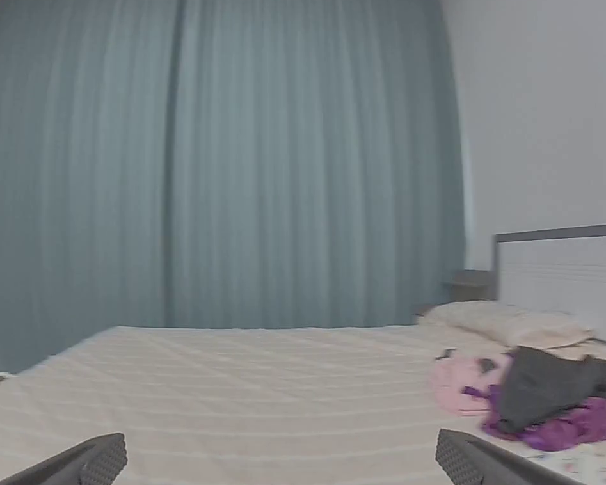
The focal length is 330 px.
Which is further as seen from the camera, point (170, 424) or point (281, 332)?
point (281, 332)

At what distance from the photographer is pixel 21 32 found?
64.99 inches

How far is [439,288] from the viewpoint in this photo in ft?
6.61

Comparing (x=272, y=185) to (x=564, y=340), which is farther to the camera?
(x=272, y=185)

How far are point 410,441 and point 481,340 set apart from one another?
2.664 feet

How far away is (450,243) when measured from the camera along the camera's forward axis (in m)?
2.00

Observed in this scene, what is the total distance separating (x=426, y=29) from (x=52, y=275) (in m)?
2.86

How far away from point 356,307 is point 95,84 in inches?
81.16

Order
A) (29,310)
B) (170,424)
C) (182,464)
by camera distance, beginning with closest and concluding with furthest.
(182,464)
(170,424)
(29,310)

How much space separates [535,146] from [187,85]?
1.87 meters

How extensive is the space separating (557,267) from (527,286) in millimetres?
200

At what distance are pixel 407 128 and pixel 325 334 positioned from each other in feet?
4.44

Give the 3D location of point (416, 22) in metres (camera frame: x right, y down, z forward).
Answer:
(0.790, -1.524, 2.034)

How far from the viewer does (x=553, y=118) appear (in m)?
1.27

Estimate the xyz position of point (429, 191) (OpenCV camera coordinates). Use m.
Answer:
(0.775, -0.319, 1.979)

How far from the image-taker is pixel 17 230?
5.199ft

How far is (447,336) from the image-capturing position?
126.5 centimetres

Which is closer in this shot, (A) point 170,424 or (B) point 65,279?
(A) point 170,424

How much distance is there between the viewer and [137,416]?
57.2 centimetres

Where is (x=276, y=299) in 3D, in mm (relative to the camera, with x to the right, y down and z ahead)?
(-146, 312, 1789)

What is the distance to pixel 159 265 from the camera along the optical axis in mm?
1689

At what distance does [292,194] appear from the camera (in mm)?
1833

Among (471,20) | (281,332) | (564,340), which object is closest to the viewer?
(564,340)
